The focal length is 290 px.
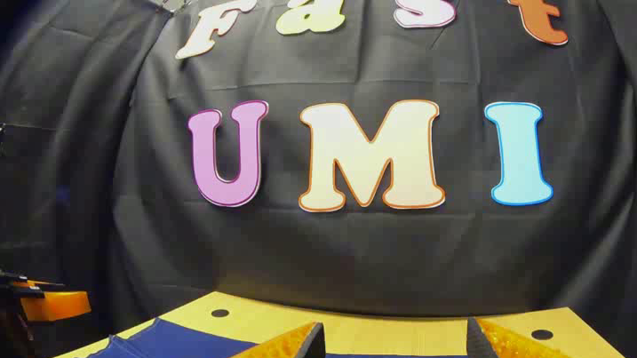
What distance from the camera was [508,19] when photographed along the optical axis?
1.867 feet

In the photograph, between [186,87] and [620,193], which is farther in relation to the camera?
[186,87]

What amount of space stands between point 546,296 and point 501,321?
0.155 meters

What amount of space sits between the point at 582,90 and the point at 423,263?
699 mm

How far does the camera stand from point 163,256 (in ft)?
2.437

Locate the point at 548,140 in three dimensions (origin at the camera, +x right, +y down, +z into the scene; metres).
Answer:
(0.535, -0.119, 0.508)

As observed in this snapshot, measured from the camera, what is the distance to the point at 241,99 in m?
0.708

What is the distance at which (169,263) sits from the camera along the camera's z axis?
74.0cm

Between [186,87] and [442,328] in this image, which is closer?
[442,328]

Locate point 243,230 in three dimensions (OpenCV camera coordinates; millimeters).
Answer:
(-190, 138, 679)

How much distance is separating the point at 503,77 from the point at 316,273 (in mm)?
710

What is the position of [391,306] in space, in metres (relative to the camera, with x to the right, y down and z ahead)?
(0.152, 0.332, 0.573)

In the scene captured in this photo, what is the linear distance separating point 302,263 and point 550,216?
59.6cm

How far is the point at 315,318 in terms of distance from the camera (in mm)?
580

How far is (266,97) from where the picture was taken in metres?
0.690

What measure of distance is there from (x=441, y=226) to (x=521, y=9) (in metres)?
0.809

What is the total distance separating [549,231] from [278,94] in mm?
754

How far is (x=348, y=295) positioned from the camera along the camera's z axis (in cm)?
60.4

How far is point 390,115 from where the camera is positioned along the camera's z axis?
23.94 inches

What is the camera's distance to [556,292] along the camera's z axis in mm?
457
